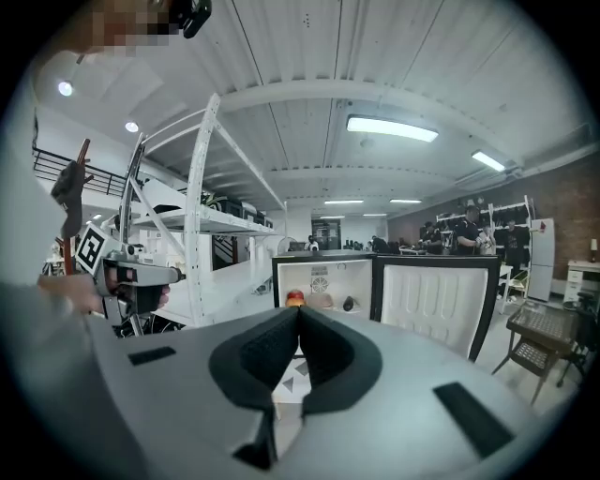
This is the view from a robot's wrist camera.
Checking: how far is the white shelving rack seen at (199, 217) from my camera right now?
44.8 cm

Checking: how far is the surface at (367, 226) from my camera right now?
550.8 cm

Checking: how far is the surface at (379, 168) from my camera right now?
280.6 cm

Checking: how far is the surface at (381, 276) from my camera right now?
47.1 cm

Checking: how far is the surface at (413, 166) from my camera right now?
248.4 cm

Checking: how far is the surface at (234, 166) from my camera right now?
87.7 cm

